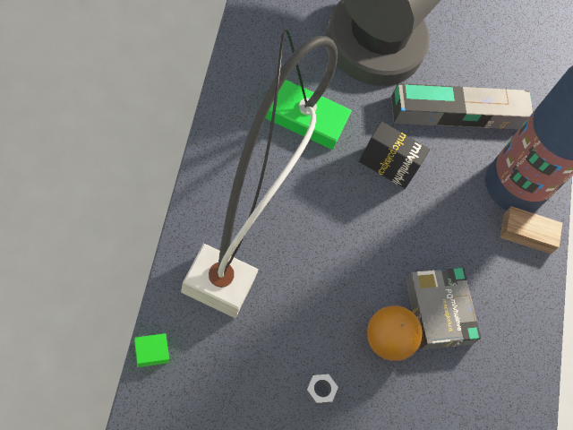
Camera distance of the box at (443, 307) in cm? 107.6cm
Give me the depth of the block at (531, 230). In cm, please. 114.5cm
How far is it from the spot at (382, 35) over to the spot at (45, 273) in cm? 102.2cm
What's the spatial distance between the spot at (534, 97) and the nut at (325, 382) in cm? 53.0cm
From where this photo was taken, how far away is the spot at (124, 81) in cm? 207.8cm
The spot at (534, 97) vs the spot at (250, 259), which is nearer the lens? The spot at (250, 259)
